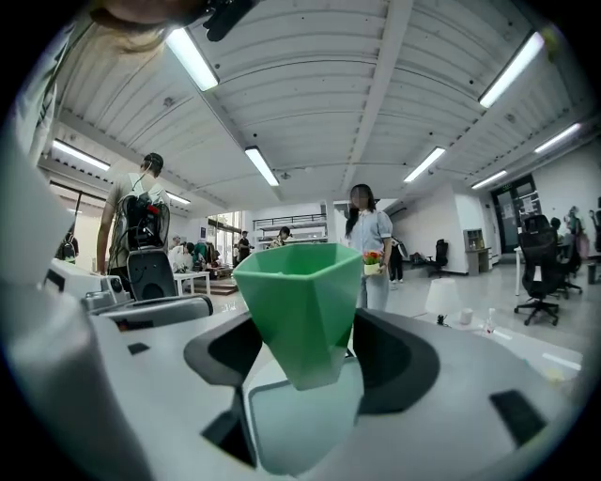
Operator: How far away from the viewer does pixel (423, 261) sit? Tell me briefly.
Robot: 4.58 metres or so.
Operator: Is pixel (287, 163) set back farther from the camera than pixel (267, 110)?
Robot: yes
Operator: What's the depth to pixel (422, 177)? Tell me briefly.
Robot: Close to 3.30 metres.
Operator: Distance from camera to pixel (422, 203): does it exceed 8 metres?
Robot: no
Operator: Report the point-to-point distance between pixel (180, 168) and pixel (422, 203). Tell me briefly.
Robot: 7.63 metres or so.
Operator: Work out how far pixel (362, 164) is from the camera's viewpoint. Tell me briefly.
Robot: Estimated at 2.80 metres.
